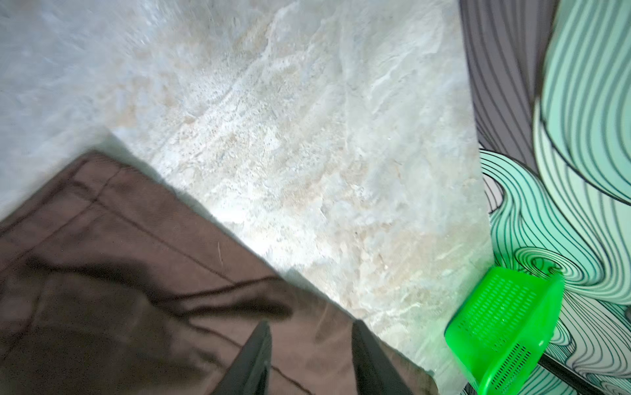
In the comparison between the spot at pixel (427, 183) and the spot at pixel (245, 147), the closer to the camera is the spot at pixel (245, 147).
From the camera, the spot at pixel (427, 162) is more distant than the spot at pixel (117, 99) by 151 millimeters.
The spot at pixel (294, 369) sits 263 millimeters from the camera.
